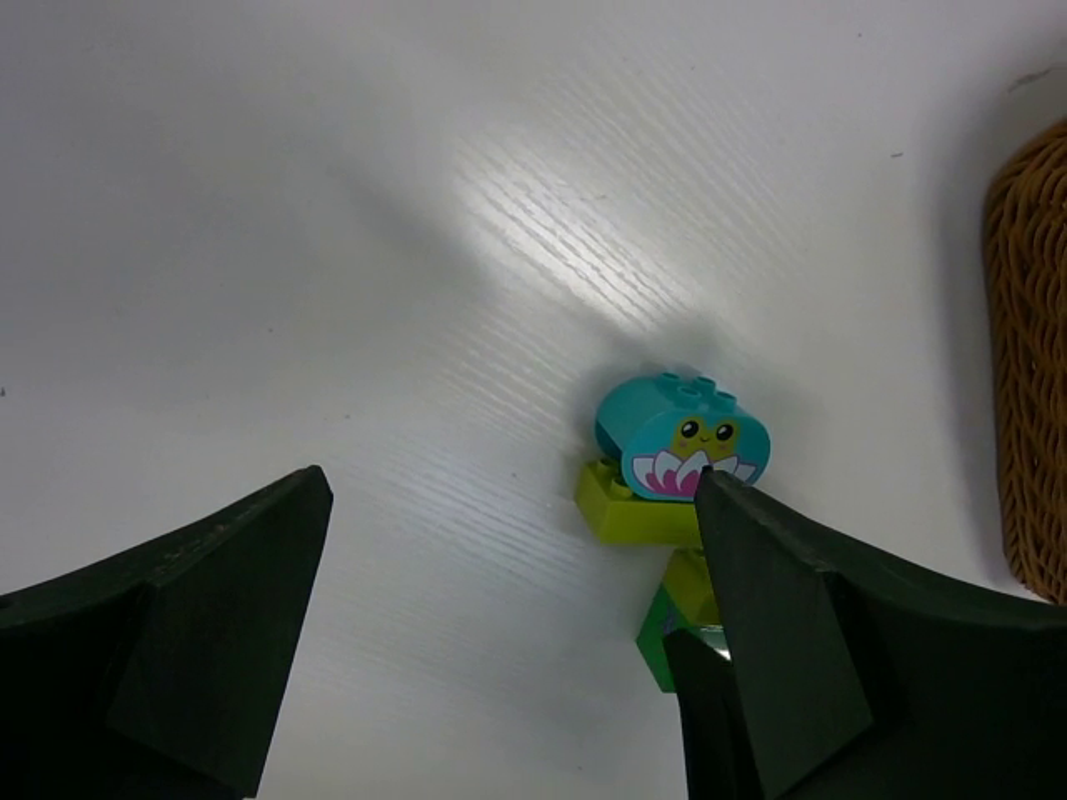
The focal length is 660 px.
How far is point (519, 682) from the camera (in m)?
0.312
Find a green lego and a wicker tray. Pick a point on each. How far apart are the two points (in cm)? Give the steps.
Green lego: pixel (621, 517), depth: about 24.9 cm
Wicker tray: pixel (1027, 192), depth: about 25.2 cm
Offset in the image plane: about 20.3 cm
Depth offset = 25.2 - 24.9 = 0.3 cm
Straight-line distance = sqrt(offset in the image plane^2 + depth offset^2) = sqrt(20.3^2 + 0.3^2) = 20.3 cm
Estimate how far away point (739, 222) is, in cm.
24.6
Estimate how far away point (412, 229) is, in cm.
21.7
